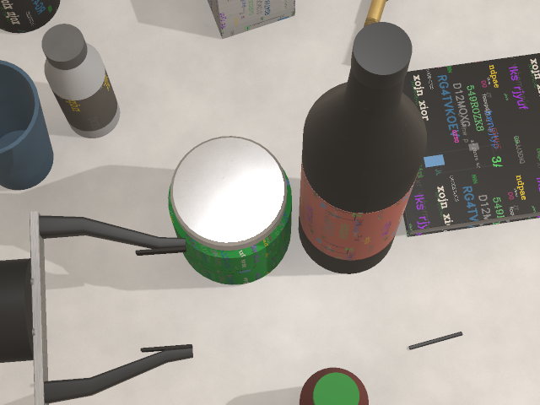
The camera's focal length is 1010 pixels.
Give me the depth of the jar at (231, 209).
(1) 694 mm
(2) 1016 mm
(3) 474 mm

(1) 694 mm

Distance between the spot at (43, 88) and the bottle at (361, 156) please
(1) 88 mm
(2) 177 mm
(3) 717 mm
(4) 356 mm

(4) 356 mm

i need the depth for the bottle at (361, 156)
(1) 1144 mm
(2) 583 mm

(2) 583 mm

